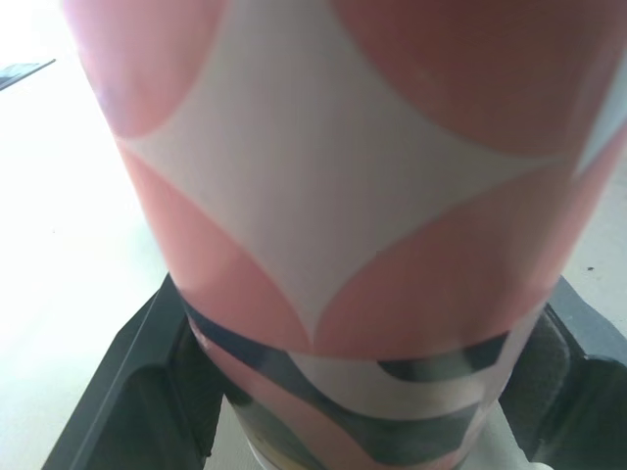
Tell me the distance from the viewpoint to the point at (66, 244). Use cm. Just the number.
16.2
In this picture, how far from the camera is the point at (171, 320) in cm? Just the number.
6.3
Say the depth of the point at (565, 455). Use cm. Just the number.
6.1
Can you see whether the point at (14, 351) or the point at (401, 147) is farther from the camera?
point at (14, 351)
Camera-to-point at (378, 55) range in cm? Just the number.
3.6
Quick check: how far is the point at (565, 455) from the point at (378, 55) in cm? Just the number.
6.7
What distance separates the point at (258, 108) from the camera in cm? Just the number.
4.0
